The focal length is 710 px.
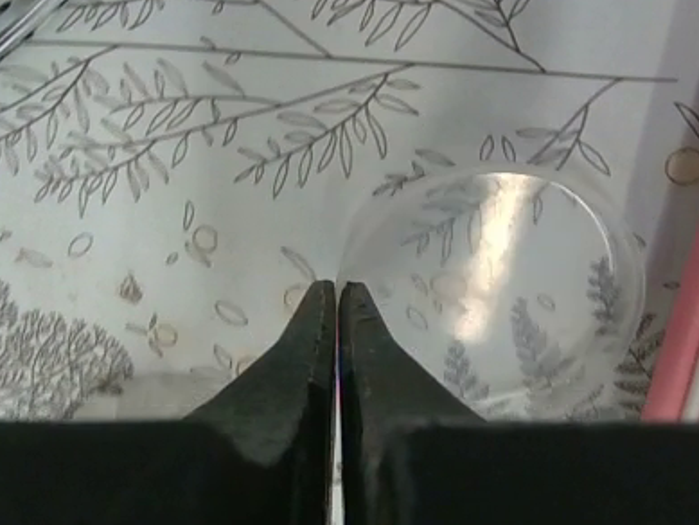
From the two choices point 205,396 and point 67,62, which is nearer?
point 67,62

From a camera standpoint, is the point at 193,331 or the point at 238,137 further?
the point at 193,331

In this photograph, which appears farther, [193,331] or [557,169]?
[193,331]

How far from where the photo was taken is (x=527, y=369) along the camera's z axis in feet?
0.552

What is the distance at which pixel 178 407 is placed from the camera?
0.178 meters

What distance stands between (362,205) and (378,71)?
0.030 m

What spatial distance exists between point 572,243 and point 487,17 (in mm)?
52

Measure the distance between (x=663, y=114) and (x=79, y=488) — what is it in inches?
5.43

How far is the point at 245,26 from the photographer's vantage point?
0.140 metres

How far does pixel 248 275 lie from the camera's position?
0.164m

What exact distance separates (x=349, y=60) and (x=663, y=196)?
72 millimetres

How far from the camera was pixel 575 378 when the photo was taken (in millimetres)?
168

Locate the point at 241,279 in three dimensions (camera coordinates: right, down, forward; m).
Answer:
(-0.025, 0.004, 0.164)

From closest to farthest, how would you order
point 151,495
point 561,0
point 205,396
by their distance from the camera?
point 151,495 < point 561,0 < point 205,396

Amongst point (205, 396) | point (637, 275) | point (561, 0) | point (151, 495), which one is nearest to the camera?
point (151, 495)

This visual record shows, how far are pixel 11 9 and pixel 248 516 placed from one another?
0.129 metres

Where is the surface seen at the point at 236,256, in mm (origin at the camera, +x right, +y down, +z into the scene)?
(-26, -2, 162)

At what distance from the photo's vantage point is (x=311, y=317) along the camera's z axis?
12.1 centimetres

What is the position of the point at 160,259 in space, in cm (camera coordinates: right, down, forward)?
(-4.4, -0.1, 16.4)

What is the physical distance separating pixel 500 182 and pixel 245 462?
0.118 meters

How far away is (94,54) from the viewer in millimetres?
144

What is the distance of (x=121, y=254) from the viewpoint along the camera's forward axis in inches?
6.45

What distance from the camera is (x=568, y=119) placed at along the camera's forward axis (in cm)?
14.3
